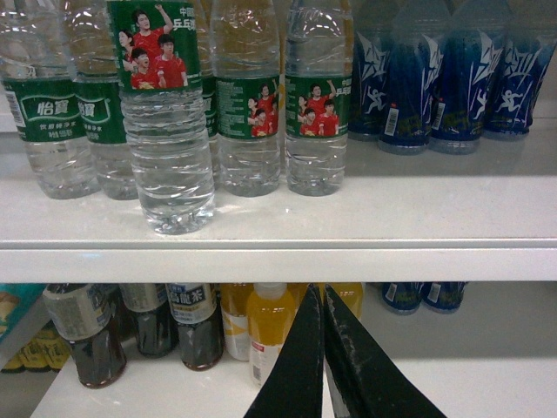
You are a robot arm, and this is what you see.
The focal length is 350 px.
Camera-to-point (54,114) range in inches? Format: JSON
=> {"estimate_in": 12.6}
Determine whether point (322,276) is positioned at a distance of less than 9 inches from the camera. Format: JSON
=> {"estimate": false}
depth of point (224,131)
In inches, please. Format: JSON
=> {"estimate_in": 13.2}
